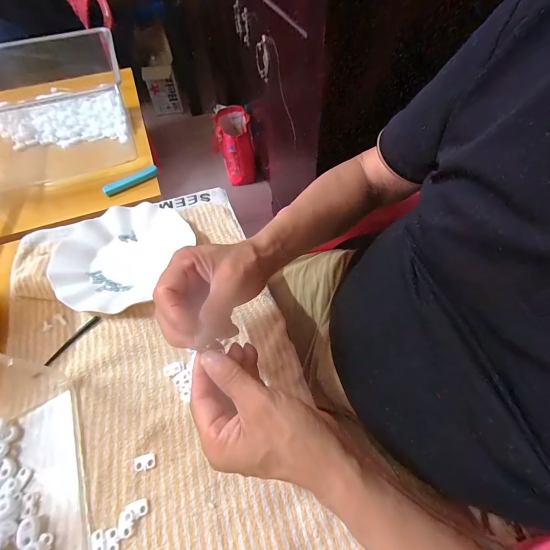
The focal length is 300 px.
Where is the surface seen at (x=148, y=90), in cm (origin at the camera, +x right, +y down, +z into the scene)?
(-67.7, -99.0, 163.2)

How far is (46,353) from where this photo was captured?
0.360m

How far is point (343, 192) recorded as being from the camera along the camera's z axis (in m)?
0.391

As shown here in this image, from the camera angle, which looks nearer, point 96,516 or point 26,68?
point 96,516

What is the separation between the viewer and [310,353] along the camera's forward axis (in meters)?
0.449

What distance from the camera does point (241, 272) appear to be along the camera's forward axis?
266 millimetres

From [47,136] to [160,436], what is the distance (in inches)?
25.96

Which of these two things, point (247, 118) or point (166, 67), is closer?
point (247, 118)

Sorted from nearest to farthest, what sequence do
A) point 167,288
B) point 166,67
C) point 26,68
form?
point 167,288 < point 26,68 < point 166,67

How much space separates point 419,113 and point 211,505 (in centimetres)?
45.0

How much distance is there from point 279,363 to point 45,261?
0.371m

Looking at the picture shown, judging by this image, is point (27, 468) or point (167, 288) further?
point (27, 468)

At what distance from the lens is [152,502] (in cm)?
27.3

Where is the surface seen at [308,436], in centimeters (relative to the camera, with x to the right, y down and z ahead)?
(2.2, 10.7, 20.2)

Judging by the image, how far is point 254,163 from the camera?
126.9 cm

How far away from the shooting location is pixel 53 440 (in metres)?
0.302

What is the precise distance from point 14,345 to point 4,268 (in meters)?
0.169

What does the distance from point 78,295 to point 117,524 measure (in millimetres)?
251

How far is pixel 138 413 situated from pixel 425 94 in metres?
0.459

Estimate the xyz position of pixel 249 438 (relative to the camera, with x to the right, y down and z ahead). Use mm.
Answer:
(-18, 112, 210)

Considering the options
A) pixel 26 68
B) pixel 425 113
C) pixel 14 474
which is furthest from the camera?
pixel 26 68

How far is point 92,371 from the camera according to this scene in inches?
13.50

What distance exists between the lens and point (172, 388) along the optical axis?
33.0cm
